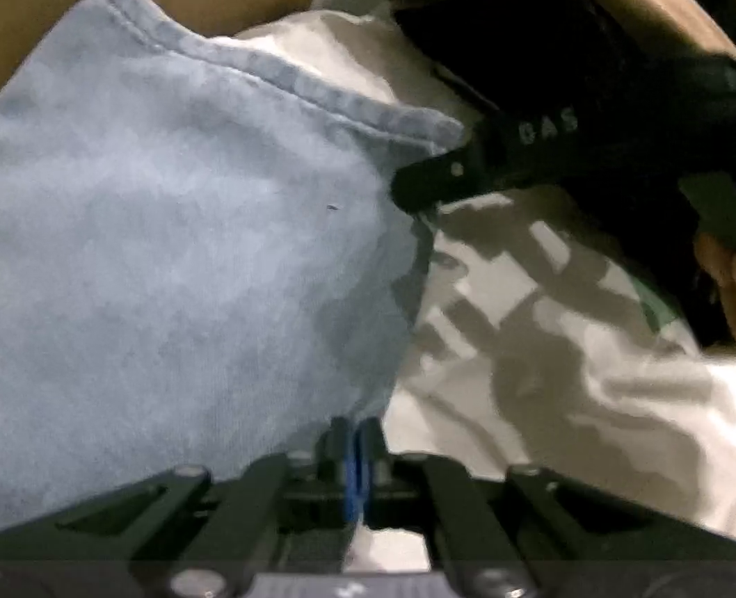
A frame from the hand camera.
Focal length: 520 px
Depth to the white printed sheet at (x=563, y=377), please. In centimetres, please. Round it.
17
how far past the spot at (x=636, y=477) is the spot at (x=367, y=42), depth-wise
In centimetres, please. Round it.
10
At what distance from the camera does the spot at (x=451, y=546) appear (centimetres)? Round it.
7
